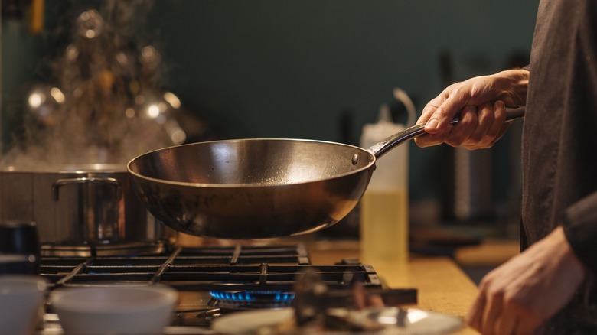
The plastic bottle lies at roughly 2.0 metres from the camera.
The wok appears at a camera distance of 1.2 metres.
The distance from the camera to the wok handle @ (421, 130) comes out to 1.3 metres.
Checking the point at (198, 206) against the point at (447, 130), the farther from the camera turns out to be the point at (447, 130).
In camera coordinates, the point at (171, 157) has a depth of 1.3 metres.
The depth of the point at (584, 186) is 1.2 metres.
